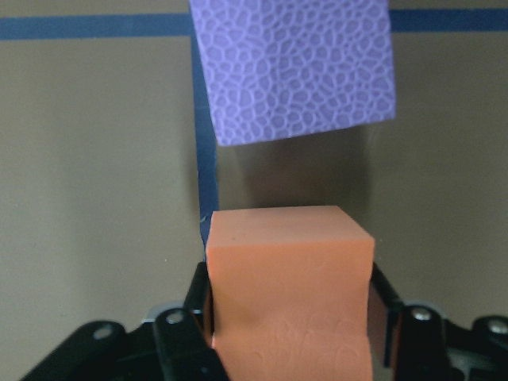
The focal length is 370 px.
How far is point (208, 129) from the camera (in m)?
0.185
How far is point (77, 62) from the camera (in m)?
0.177
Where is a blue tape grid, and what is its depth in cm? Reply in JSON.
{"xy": [406, 20], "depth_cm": 17.2}
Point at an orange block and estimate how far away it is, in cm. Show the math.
Pixel: (290, 269)
Endpoints: (213, 293), (367, 293)
Apparent size = 367 − 213 = 154 px
True size ≈ 5.6 cm
Depth = focal length × true size ÷ apparent size = 370 × 5.6 ÷ 154 = 13.5 cm
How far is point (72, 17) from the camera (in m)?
0.172
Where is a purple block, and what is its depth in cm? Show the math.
Pixel: (295, 67)
Endpoints: (204, 73), (392, 57)
Apparent size = √((392 − 204)² + (73 − 57)²) = 189 px
True size ≈ 5.7 cm
Depth = focal length × true size ÷ apparent size = 370 × 5.7 ÷ 189 = 11.2 cm
